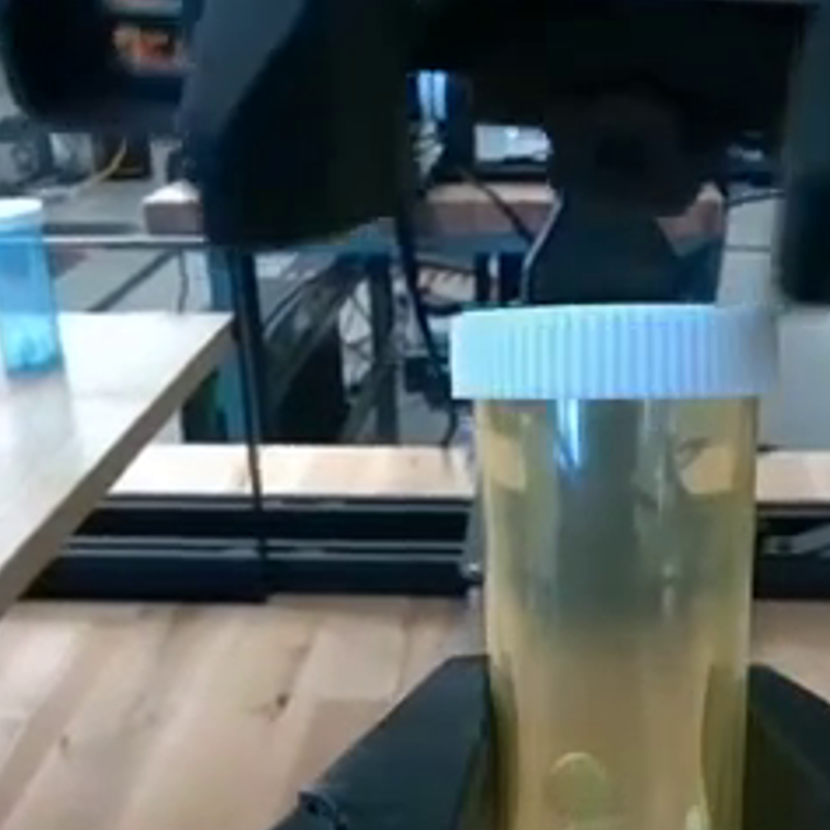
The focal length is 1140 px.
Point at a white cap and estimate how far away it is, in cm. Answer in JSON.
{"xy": [530, 351], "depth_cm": 8.8}
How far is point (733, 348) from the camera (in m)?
0.09
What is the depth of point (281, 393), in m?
1.80
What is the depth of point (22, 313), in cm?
41.8
